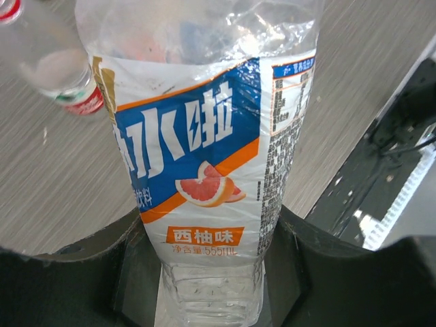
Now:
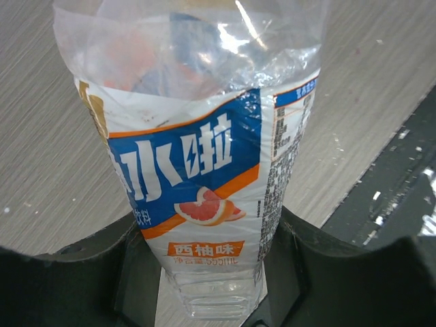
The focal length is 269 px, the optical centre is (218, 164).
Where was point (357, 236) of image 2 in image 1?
hidden
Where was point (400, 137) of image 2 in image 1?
[336, 182]
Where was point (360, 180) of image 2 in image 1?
hidden
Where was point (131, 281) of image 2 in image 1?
on the gripper
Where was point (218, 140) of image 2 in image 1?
moved
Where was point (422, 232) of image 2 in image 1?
hidden
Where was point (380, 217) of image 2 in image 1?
hidden
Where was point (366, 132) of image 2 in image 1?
[309, 179]
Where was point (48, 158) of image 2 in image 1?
out of view
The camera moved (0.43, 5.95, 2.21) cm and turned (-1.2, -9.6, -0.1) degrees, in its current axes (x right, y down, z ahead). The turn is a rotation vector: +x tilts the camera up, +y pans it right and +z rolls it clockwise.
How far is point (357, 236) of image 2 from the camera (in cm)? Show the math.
In image 1: hidden, so can't triangulate
Depth by eye ≈ 35.8 cm
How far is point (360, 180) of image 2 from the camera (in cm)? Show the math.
In image 1: hidden, so can't triangulate
Depth by eye ≈ 36.6 cm
